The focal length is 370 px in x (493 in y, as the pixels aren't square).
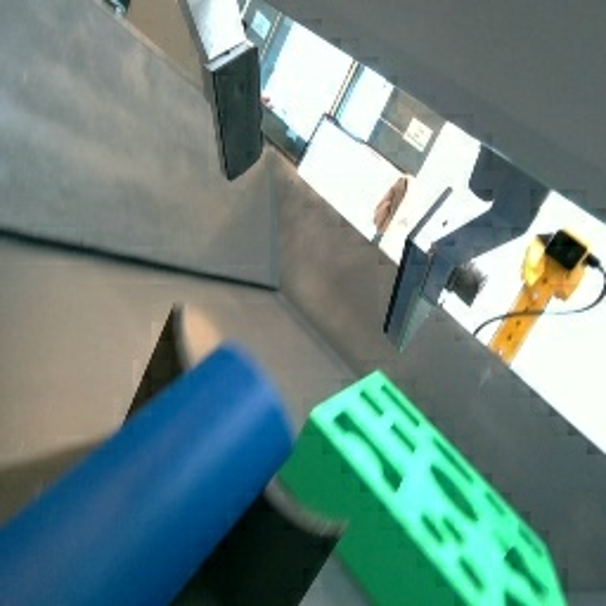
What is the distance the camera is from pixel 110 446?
13.5 centimetres

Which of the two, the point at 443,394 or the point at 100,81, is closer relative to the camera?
the point at 100,81

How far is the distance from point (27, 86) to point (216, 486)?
32.2 cm

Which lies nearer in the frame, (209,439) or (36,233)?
(209,439)

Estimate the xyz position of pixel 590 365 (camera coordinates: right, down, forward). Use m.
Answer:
(1.810, 0.291, 2.249)

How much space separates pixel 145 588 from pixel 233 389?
0.059m

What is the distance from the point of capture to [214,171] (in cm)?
52.6

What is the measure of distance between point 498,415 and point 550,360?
2236mm

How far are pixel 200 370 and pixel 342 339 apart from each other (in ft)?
1.494

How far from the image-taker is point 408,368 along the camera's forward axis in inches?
22.02

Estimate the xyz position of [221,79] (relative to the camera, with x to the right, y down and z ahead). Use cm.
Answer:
(-2.8, -6.3, 13.9)

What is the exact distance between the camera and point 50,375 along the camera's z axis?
8.64 inches

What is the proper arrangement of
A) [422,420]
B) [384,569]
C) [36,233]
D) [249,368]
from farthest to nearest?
[422,420] → [36,233] → [384,569] → [249,368]

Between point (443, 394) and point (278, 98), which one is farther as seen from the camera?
point (278, 98)

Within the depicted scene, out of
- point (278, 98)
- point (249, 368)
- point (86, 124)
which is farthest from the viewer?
point (278, 98)

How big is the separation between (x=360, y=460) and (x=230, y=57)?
0.216 meters

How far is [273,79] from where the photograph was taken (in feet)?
14.513

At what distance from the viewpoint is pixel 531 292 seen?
55.7 cm

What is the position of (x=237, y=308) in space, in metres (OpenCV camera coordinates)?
(-0.075, 0.006, 0.478)

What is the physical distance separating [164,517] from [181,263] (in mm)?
341

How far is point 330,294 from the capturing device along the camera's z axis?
0.617 metres

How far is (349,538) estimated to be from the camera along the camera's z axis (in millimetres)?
262

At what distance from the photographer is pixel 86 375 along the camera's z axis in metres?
0.237
